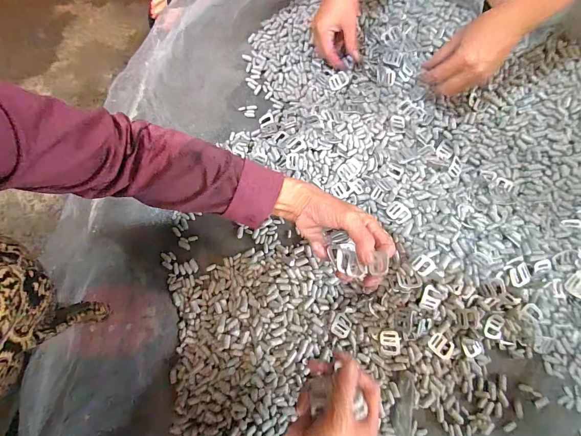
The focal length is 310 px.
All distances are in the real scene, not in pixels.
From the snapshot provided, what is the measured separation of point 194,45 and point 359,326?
0.564 m

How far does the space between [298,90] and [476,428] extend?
1.895 feet

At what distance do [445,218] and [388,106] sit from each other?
0.217 meters

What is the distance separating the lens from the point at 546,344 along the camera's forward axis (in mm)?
438

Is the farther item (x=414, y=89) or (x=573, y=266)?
(x=414, y=89)

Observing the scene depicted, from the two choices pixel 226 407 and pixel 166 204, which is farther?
pixel 226 407

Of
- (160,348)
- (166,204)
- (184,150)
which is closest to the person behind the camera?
(184,150)

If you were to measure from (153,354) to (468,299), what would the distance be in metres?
0.446

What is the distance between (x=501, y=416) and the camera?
418 millimetres

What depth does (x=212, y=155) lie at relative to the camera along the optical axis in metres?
0.335

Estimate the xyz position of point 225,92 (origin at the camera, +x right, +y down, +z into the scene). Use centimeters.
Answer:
(-12.0, -23.0, 57.3)

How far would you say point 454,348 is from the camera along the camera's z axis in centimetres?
42.7

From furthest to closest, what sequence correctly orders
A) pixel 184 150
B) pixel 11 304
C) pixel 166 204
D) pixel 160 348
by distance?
pixel 160 348, pixel 166 204, pixel 184 150, pixel 11 304

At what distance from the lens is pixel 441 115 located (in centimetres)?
53.6

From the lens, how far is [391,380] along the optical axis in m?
0.435

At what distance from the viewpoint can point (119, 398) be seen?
40.8 centimetres

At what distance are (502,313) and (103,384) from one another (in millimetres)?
542

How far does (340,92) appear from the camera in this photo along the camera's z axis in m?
0.547

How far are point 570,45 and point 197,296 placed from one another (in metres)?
0.785

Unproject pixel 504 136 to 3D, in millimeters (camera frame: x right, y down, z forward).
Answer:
(348, -133, 506)

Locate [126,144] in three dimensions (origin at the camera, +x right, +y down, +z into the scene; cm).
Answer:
(-15.4, -6.9, 29.1)

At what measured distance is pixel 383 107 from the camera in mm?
534

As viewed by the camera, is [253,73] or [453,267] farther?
[253,73]
